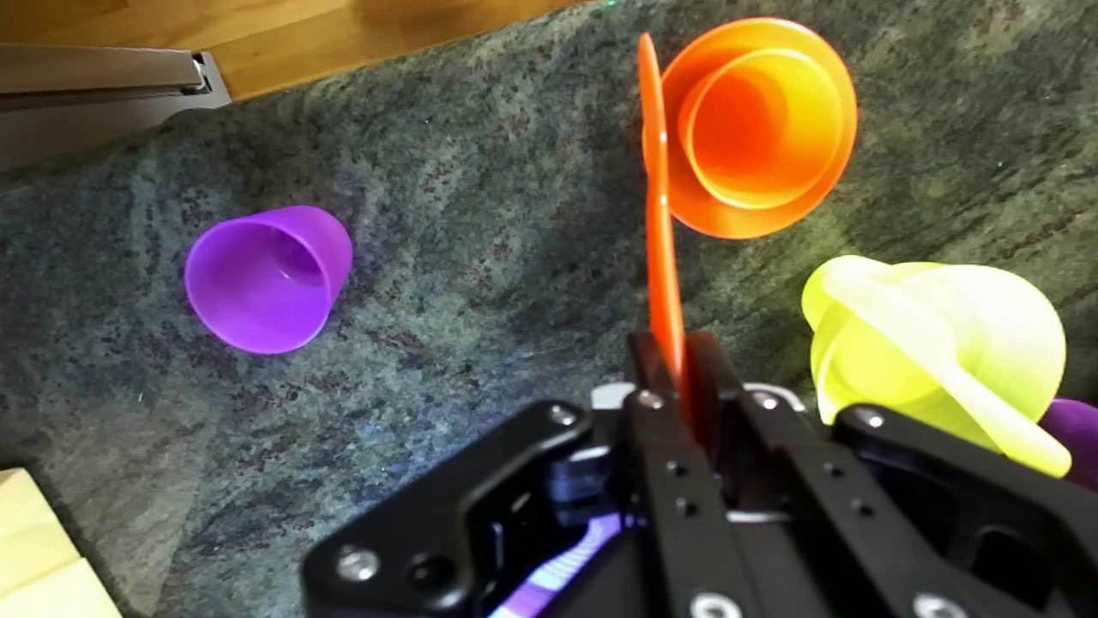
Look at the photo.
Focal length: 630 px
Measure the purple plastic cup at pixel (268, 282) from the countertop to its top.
0.084 meters

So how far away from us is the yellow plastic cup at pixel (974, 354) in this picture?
0.311 meters

